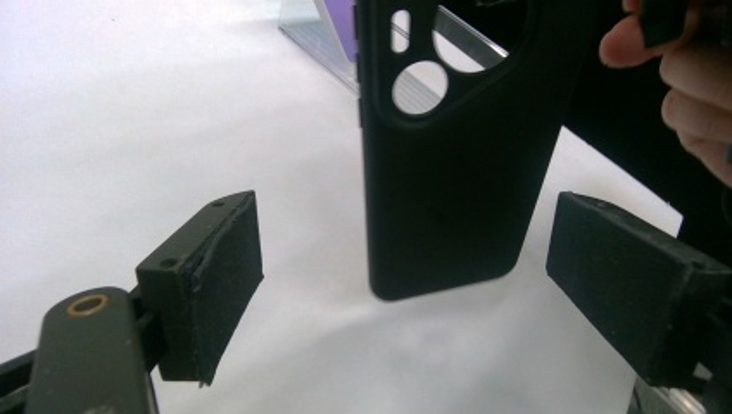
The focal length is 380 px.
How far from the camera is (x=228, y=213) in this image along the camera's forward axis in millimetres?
85

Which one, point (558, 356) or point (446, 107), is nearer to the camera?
point (446, 107)

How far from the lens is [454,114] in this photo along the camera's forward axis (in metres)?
0.123

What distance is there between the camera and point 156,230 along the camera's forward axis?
195mm

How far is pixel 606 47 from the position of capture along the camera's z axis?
0.138 m

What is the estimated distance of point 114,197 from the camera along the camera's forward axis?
198 mm

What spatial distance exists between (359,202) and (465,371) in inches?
4.81

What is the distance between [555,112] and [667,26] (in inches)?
1.93

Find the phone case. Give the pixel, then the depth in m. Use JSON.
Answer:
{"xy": [444, 163], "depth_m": 0.135}

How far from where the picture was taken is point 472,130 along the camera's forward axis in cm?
12.9

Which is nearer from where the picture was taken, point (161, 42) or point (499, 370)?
point (499, 370)

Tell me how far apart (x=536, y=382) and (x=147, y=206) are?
241 millimetres

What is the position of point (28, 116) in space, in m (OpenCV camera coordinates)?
(-0.191, -0.051, 0.211)

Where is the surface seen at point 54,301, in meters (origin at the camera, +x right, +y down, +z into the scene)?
(-0.133, 0.041, 0.159)

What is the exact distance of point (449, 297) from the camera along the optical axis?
232 millimetres

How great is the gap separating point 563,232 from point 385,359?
5.10 inches

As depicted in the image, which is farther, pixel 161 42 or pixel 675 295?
pixel 161 42

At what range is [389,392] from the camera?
0.183m
